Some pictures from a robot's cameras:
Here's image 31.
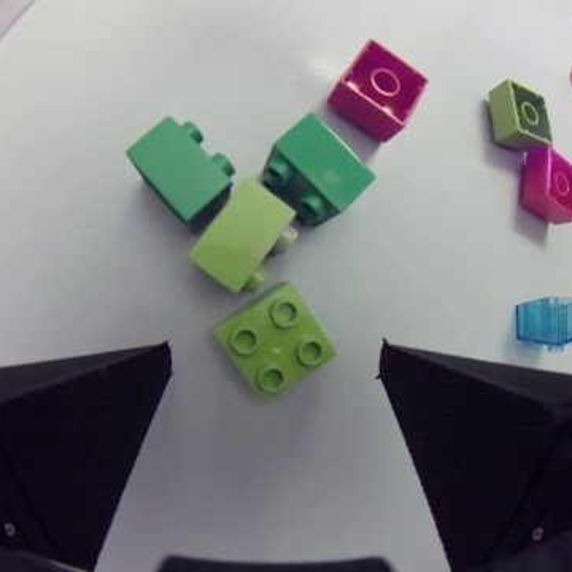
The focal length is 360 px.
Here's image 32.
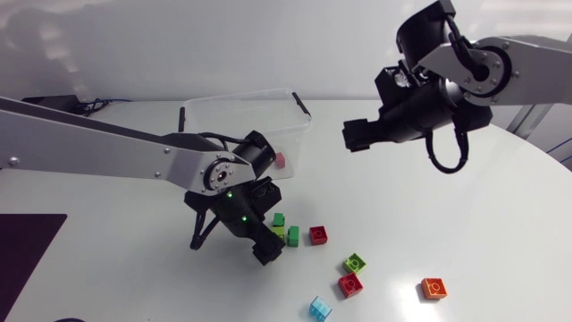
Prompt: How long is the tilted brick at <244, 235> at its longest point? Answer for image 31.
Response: 3.1 centimeters

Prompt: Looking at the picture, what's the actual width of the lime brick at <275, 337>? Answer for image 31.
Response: 3.1 centimeters

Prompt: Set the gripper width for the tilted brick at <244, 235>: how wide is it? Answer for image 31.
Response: 1.9 centimeters

